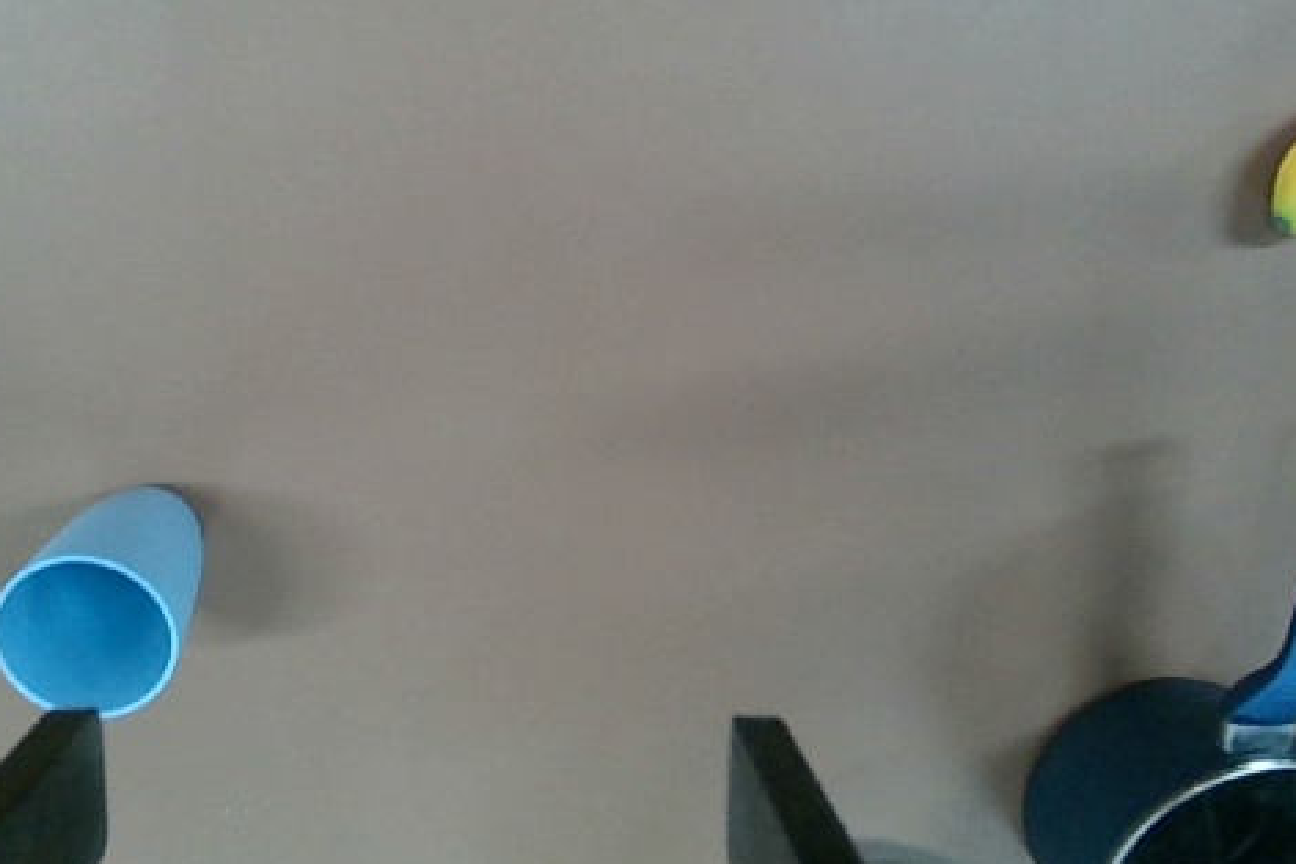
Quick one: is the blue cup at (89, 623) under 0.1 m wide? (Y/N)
Y
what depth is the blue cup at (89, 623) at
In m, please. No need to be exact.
0.50 m
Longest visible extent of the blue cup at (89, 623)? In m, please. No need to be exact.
0.11 m
